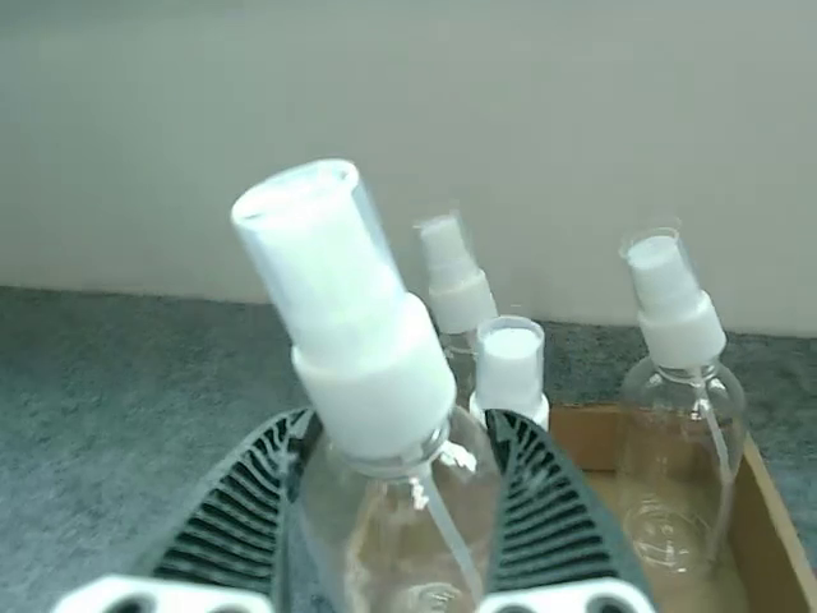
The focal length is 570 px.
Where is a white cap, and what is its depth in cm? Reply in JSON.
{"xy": [461, 299], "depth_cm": 20.1}
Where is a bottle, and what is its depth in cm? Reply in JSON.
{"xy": [682, 439], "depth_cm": 19.9}
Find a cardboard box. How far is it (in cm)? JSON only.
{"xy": [764, 575], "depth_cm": 20.7}
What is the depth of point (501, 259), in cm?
38.0
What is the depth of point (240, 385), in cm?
36.8
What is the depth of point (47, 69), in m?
0.40
